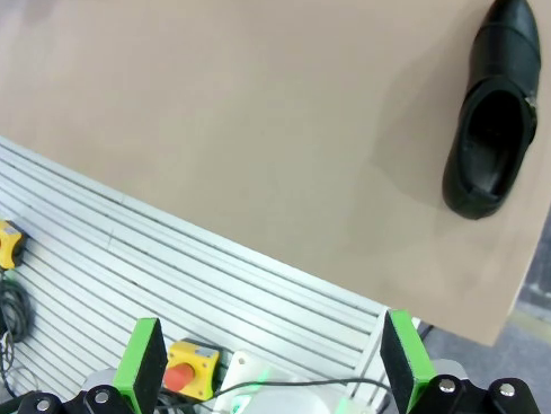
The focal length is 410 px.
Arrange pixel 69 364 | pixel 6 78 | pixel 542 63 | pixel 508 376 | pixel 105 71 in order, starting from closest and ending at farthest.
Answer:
pixel 542 63 → pixel 105 71 → pixel 6 78 → pixel 69 364 → pixel 508 376

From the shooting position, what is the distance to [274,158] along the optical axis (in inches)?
18.99

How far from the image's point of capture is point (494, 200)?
0.332 metres

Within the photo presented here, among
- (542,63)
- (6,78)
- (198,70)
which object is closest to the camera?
(542,63)

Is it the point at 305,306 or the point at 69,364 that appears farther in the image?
the point at 69,364

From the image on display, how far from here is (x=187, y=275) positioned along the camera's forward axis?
25.93 inches

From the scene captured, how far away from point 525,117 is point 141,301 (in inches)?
25.21

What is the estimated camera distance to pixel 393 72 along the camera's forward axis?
0.445 metres

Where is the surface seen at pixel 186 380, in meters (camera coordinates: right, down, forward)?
(-0.130, 0.256, 0.559)

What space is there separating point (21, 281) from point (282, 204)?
2.142 ft

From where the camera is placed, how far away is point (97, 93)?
21.71 inches

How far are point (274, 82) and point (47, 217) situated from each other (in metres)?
0.558

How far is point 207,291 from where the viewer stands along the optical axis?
649 millimetres

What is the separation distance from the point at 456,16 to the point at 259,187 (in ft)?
1.052

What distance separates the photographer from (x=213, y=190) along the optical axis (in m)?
0.503

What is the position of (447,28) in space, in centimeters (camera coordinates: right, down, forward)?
(20.6, -21.1, 42.7)

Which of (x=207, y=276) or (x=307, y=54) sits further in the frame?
(x=207, y=276)

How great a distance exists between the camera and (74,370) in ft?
2.394

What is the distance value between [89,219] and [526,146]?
0.704 meters

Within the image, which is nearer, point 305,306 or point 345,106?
point 345,106

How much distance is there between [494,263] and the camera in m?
0.417

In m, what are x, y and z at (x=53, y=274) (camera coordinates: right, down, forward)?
(-0.450, 0.138, 0.742)

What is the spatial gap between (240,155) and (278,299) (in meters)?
0.243
